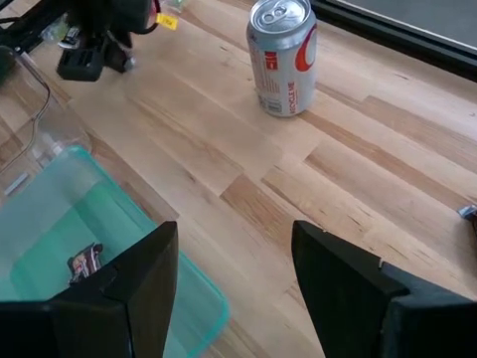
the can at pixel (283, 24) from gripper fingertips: 239 mm
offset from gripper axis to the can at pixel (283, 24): 54 mm right, 84 mm up
